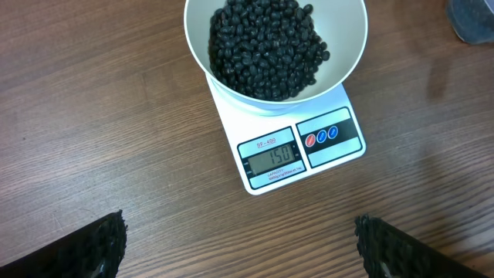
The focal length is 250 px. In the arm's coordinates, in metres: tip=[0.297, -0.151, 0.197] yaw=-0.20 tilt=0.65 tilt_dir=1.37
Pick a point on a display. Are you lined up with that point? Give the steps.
Display: at (263, 162)
Where the gripper would land, going straight down: (245, 202)
Gap right in the picture ≈ 0.019 m
Gap up in the picture ≈ 0.046 m
Picture right, in the arm's axes = (cos(yaw), sin(yaw)) = (cos(-0.20), sin(-0.20)) = (0.980, -0.199)
Picture up, in the arm's axes = (-sin(yaw), cos(yaw)) = (0.199, 0.980)
Move = gap right × picture right + gap up × picture up = 0.019 × (0.980, -0.199) + 0.046 × (0.199, 0.980) = (0.028, 0.041) m
Target = tip + move = (0.297, -0.151) + (0.028, 0.041) = (0.325, -0.110) m
Length of the move = √(0.028² + 0.041²) = 0.050 m
Lined up (within 0.02 m)? 0.050 ≥ 0.02, so no
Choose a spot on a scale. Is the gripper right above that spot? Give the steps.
Scale: at (289, 145)
Where the gripper would land, going straight down: (245, 202)
Gap right in the picture ≈ 0.049 m
Gap up in the picture ≈ 0.065 m
Picture right, in the arm's axes = (cos(yaw), sin(yaw)) = (cos(-0.20), sin(-0.20)) = (0.980, -0.199)
Picture up, in the arm's axes = (-sin(yaw), cos(yaw)) = (0.199, 0.980)
Move = gap right × picture right + gap up × picture up = 0.049 × (0.980, -0.199) + 0.065 × (0.199, 0.980) = (0.061, 0.054) m
Target = tip + move = (0.297, -0.151) + (0.061, 0.054) = (0.358, -0.097) m
Length of the move = √(0.061² + 0.054²) = 0.081 m
Lined up (within 0.02 m)? 0.081 ≥ 0.02, so no
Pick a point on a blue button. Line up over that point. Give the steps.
Blue button: at (333, 130)
Where the gripper would land, going straight down: (245, 202)
Gap right in the picture ≈ 0.102 m
Gap up in the picture ≈ 0.084 m
Picture right, in the arm's axes = (cos(yaw), sin(yaw)) = (cos(-0.20), sin(-0.20)) = (0.980, -0.199)
Picture up, in the arm's axes = (-sin(yaw), cos(yaw)) = (0.199, 0.980)
Move = gap right × picture right + gap up × picture up = 0.102 × (0.980, -0.199) + 0.084 × (0.199, 0.980) = (0.117, 0.062) m
Target = tip + move = (0.297, -0.151) + (0.117, 0.062) = (0.414, -0.089) m
Length of the move = √(0.117² + 0.062²) = 0.132 m
Already lined up (within 0.02 m)? 0.132 ≥ 0.02, so no
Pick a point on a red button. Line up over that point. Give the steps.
Red button: at (311, 138)
Where the gripper would land, going straight down: (245, 202)
Gap right in the picture ≈ 0.076 m
Gap up in the picture ≈ 0.075 m
Picture right, in the arm's axes = (cos(yaw), sin(yaw)) = (cos(-0.20), sin(-0.20)) = (0.980, -0.199)
Picture up, in the arm's axes = (-sin(yaw), cos(yaw)) = (0.199, 0.980)
Move = gap right × picture right + gap up × picture up = 0.076 × (0.980, -0.199) + 0.075 × (0.199, 0.980) = (0.089, 0.058) m
Target = tip + move = (0.297, -0.151) + (0.089, 0.058) = (0.386, -0.093) m
Length of the move = √(0.089² + 0.058²) = 0.106 m
Already lined up (within 0.02 m)? 0.106 ≥ 0.02, so no
